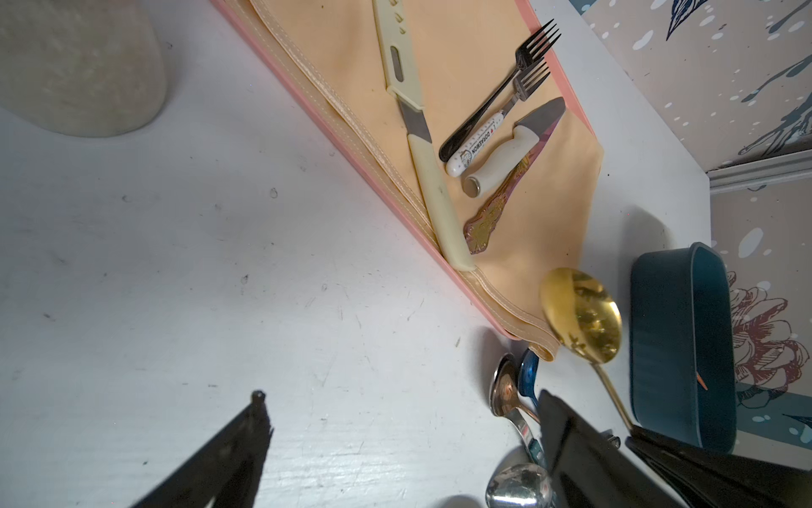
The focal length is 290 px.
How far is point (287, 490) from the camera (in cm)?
15.8
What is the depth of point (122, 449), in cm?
12.6
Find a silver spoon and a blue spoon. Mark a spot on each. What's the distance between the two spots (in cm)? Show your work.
Silver spoon: pixel (520, 485), depth ≈ 24.7 cm
Blue spoon: pixel (528, 367), depth ≈ 24.2 cm
Offset in the image plane ≈ 9.8 cm
Depth offset = 24.7 - 24.2 = 0.5 cm
Total distance = √(offset in the image plane² + depth offset²) = √(9.8² + 0.5²) = 9.8 cm
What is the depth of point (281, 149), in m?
0.170
